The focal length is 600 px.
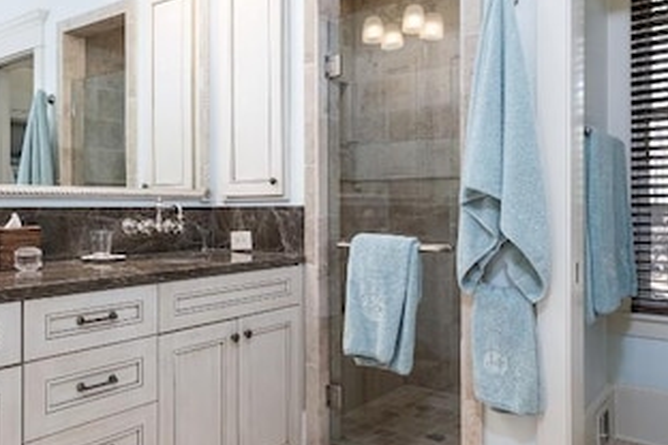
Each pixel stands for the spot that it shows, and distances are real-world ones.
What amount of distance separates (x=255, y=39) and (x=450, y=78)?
836 mm

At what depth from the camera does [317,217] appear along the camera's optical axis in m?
2.41

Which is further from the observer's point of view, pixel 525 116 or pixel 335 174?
pixel 335 174

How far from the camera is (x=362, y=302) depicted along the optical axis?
90.8 inches

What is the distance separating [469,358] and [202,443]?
3.12 ft

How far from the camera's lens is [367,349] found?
7.52 ft

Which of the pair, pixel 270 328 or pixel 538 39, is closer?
pixel 538 39

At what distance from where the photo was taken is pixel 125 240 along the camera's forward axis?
7.84 ft

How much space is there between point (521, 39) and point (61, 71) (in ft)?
5.38

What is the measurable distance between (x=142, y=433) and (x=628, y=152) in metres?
2.49

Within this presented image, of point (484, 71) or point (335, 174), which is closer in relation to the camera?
point (484, 71)

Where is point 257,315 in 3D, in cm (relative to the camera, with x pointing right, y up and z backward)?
(-29, -35, -224)

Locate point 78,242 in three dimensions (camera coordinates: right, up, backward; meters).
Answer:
(-0.98, -0.08, -2.21)

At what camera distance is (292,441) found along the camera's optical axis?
2.41 metres

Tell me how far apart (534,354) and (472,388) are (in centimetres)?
30

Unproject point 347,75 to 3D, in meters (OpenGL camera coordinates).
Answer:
(0.05, 0.63, -2.53)

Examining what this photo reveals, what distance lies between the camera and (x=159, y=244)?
2.52 metres

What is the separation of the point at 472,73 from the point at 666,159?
4.58 feet

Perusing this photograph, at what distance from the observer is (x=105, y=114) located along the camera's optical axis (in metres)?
2.35

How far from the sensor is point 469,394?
2.08 meters

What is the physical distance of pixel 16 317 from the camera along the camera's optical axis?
4.82 feet
